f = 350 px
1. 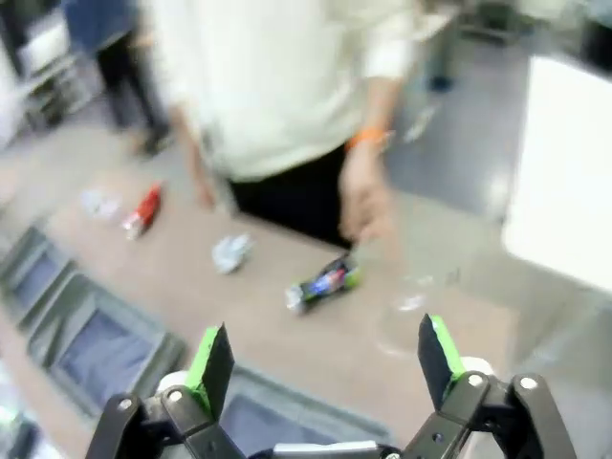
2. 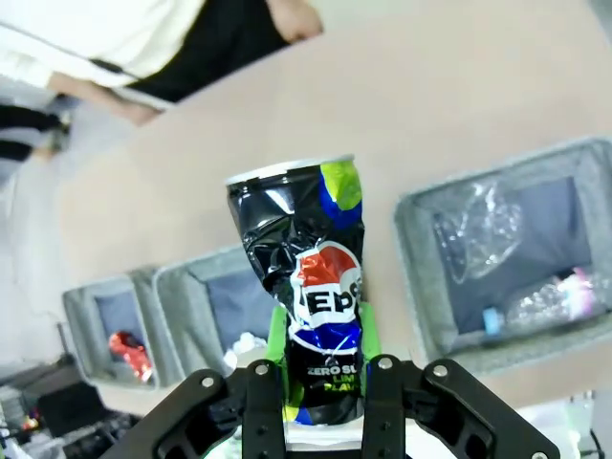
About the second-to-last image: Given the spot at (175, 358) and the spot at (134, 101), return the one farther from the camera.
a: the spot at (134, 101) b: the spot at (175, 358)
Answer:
a: the spot at (134, 101)
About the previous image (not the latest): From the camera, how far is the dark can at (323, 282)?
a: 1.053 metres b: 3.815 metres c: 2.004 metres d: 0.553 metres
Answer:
d: 0.553 metres
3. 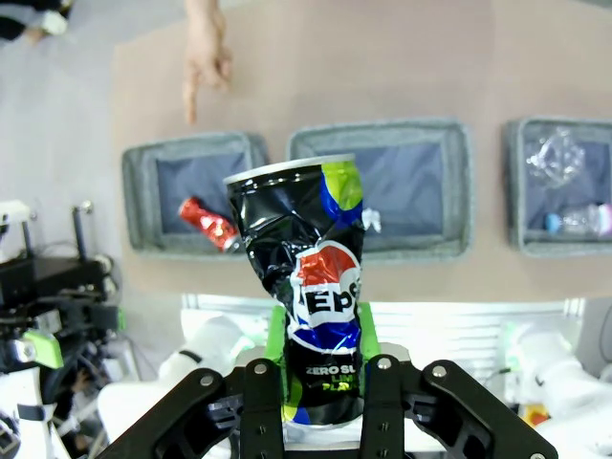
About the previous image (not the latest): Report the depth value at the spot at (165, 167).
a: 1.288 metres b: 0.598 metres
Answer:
b: 0.598 metres
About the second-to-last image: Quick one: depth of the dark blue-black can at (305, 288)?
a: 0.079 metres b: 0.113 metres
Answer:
b: 0.113 metres
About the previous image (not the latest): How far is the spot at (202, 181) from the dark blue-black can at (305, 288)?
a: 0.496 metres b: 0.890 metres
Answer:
a: 0.496 metres
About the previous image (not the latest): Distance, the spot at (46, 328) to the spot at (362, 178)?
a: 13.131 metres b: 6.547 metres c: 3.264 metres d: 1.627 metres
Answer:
c: 3.264 metres
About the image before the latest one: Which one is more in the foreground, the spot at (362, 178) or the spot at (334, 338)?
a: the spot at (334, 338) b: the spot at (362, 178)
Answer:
a: the spot at (334, 338)
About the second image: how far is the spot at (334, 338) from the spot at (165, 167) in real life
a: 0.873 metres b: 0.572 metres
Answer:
b: 0.572 metres
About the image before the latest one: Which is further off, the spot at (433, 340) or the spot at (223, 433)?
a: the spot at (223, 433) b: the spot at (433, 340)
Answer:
b: the spot at (433, 340)
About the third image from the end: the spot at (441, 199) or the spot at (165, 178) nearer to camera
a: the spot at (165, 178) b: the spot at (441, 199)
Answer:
b: the spot at (441, 199)
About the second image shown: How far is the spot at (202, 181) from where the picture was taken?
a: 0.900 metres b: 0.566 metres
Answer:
b: 0.566 metres
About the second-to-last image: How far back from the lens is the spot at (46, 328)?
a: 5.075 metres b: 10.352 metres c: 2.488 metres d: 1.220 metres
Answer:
c: 2.488 metres
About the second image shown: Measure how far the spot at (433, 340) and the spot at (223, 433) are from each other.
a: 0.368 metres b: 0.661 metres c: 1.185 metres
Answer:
a: 0.368 metres
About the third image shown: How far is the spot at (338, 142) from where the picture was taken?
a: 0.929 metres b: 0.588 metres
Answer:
b: 0.588 metres
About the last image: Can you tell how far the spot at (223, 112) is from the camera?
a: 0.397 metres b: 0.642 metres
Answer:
b: 0.642 metres
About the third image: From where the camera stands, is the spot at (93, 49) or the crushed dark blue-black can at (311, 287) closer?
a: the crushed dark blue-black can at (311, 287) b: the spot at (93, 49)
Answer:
a: the crushed dark blue-black can at (311, 287)
